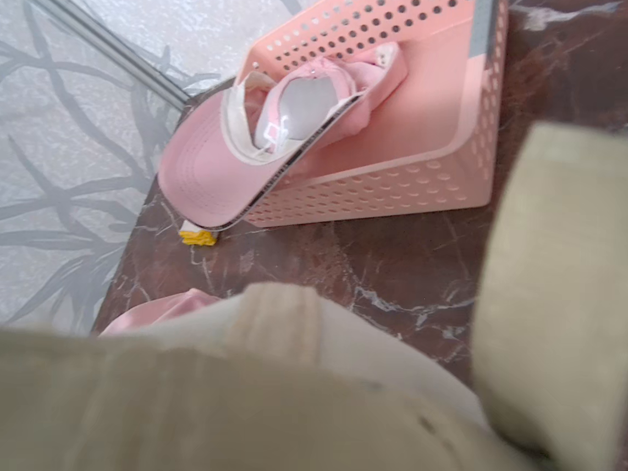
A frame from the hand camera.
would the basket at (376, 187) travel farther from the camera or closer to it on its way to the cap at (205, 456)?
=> closer
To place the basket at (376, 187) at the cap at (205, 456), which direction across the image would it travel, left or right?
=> left
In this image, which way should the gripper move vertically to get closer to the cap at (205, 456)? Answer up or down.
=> up
